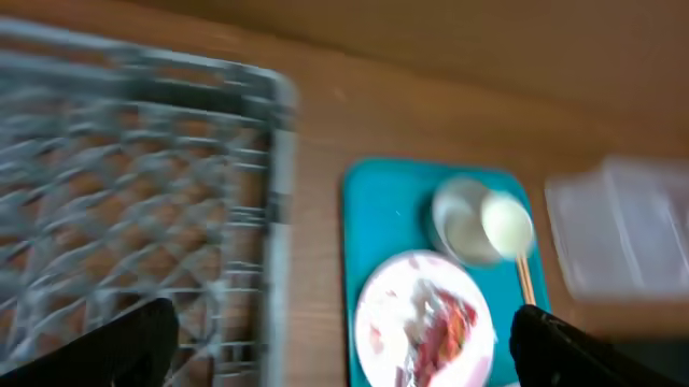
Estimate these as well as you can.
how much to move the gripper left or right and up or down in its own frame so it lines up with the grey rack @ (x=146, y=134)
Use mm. 221 mm to the left and 39 mm down
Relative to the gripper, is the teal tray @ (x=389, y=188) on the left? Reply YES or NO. NO
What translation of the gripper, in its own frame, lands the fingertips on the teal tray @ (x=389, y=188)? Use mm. 61 mm to the right, 135 mm down and 372 mm forward
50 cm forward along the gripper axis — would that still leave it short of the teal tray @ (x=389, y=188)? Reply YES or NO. NO
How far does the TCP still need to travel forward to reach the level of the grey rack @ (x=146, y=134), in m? 0.306 m
